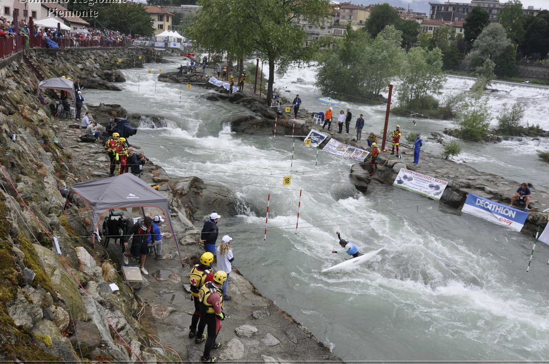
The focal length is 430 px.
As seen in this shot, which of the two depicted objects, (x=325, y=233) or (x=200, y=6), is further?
(x=200, y=6)

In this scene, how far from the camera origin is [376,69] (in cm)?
5322

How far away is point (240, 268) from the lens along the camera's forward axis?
1245 centimetres

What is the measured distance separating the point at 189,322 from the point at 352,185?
12.9 m

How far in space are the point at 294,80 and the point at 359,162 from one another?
4728cm

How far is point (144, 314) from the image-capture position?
8326mm

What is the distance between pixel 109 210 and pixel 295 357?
6042 millimetres

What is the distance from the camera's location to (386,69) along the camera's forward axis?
53.4 m

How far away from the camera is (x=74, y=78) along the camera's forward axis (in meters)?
34.8

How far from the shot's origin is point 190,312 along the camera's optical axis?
8.77m

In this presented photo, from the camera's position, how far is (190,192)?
15560 millimetres

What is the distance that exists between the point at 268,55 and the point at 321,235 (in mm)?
21055

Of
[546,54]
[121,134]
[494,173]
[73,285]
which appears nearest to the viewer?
[73,285]

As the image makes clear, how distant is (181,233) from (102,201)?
3314 mm

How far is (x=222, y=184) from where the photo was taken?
1799cm

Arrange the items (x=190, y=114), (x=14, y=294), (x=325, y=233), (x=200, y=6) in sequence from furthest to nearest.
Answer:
(x=200, y=6), (x=190, y=114), (x=325, y=233), (x=14, y=294)

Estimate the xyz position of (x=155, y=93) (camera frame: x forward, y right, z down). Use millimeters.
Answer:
(37563, -10493, -7821)

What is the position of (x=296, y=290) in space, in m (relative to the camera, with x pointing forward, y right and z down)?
(11.72, 0.60, 2.96)

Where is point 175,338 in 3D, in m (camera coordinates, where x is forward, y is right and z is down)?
(7.85, -1.81, 2.87)

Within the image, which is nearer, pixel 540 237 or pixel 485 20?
pixel 540 237

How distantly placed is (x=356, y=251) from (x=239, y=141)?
14779 mm

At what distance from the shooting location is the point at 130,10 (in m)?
75.3

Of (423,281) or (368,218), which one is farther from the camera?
(368,218)
